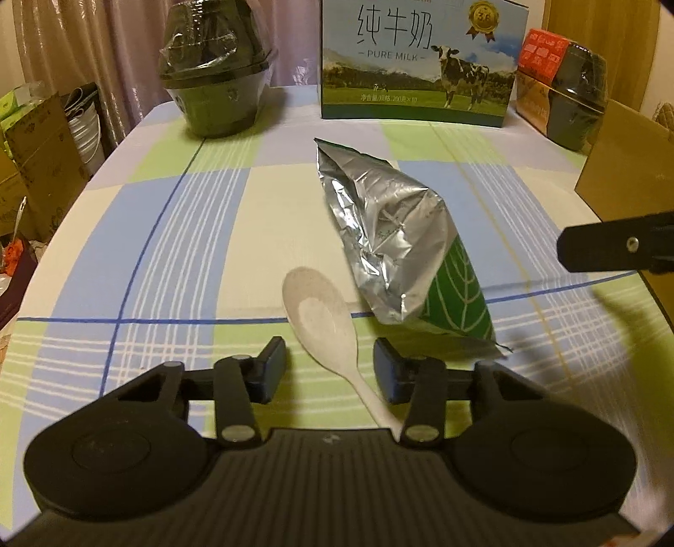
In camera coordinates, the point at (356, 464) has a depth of 52 mm.
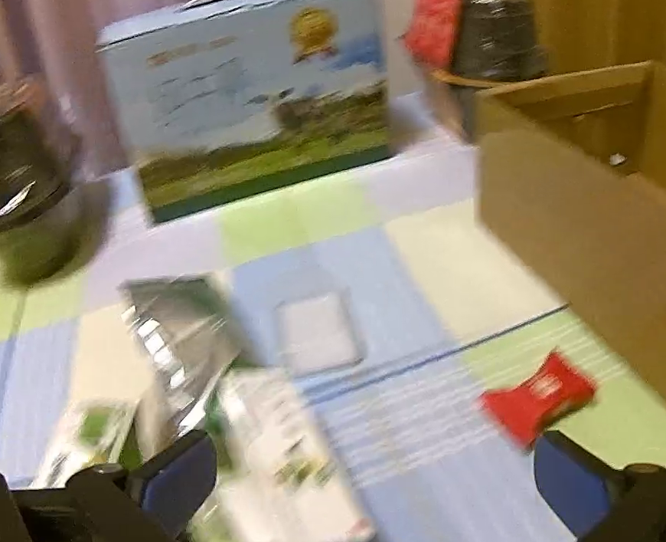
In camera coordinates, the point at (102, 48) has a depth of 465 mm.
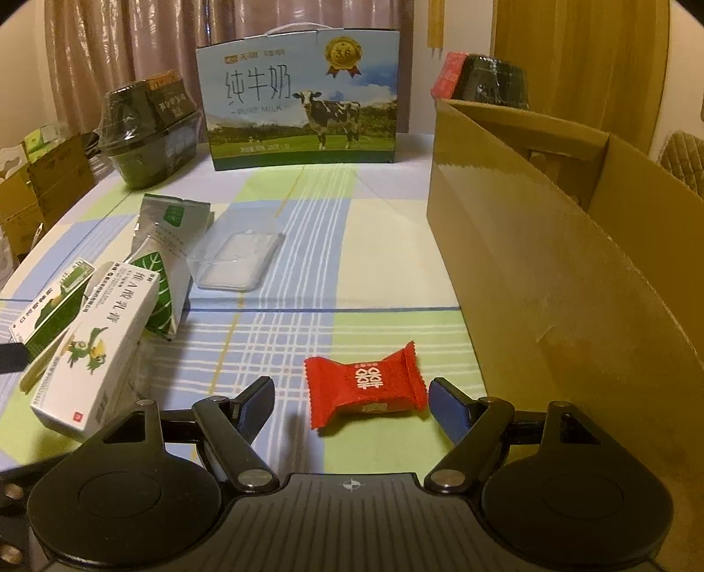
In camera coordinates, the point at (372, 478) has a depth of 58 mm.
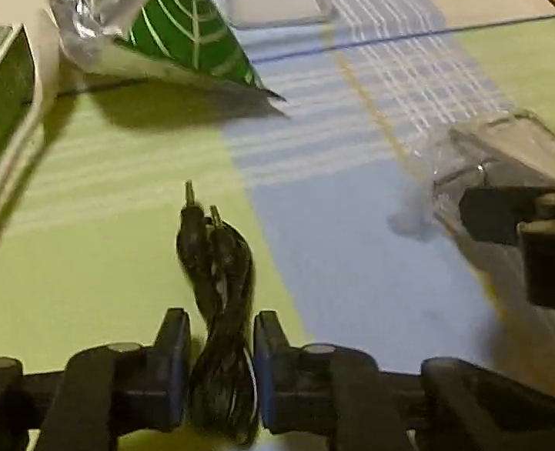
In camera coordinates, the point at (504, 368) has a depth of 184 mm.
